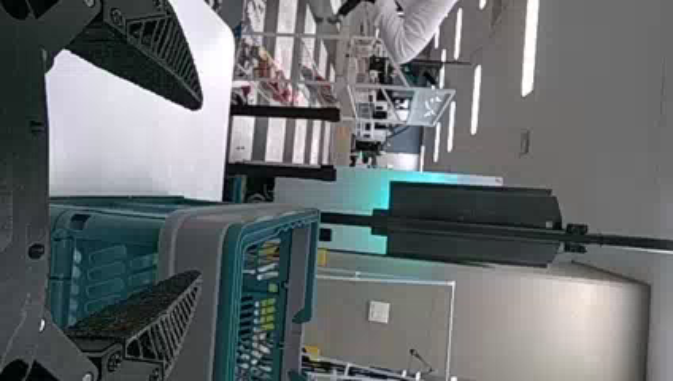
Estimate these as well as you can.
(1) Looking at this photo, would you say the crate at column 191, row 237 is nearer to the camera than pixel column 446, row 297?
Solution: Yes.
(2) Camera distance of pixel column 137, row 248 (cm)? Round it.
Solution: Somewhere near 26 cm.
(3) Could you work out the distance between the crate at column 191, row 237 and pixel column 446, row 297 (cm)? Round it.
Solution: The distance is about 215 cm.
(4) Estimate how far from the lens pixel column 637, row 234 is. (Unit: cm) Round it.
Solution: Somewhere near 210 cm.
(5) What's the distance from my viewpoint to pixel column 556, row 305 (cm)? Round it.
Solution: That's 203 cm.
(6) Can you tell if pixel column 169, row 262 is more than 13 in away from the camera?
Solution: No.
